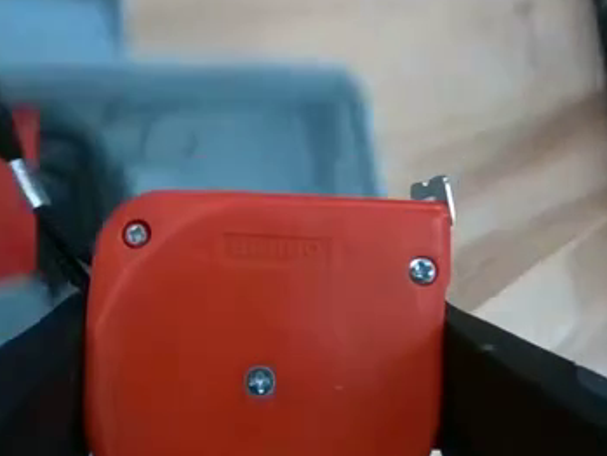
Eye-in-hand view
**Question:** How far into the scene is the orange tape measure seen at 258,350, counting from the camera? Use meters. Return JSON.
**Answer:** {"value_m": 0.087}

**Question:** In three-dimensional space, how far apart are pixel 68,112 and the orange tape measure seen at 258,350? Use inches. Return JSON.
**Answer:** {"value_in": 3.1}

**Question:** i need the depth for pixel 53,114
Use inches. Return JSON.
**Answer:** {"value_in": 4.9}

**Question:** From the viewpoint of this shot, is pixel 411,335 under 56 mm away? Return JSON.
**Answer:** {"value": false}

